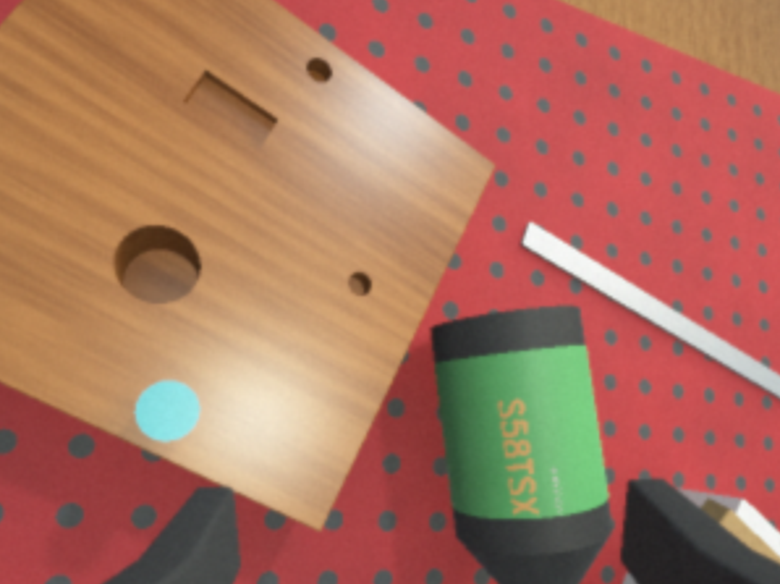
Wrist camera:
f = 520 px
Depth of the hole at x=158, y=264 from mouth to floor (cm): 3
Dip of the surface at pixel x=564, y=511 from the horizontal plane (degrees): 11
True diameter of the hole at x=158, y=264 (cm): 3
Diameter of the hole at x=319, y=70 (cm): 1
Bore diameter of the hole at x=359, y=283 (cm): 1
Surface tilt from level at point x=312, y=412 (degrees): 0
